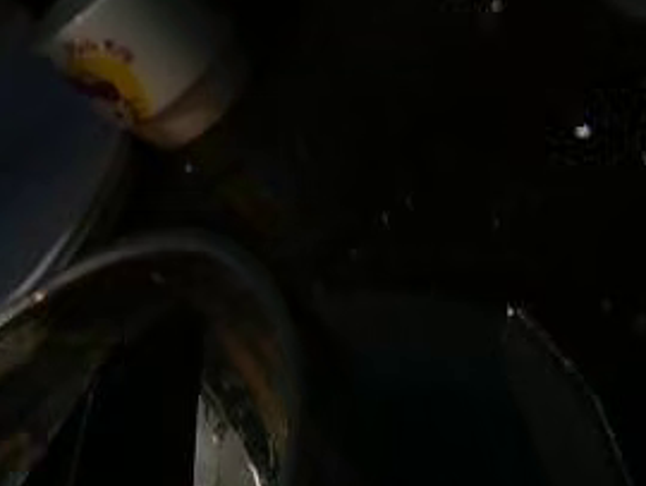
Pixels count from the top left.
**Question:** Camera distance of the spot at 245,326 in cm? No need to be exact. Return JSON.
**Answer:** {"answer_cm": 13}

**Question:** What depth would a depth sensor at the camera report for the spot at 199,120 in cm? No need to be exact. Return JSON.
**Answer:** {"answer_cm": 47}

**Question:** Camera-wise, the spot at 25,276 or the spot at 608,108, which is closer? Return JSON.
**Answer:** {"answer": "spot at 608,108"}

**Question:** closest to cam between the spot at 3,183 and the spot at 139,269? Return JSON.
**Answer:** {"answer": "spot at 139,269"}

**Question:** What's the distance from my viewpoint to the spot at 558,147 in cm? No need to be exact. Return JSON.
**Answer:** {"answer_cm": 29}

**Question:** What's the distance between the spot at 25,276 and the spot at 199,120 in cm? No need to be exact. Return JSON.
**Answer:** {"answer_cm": 11}

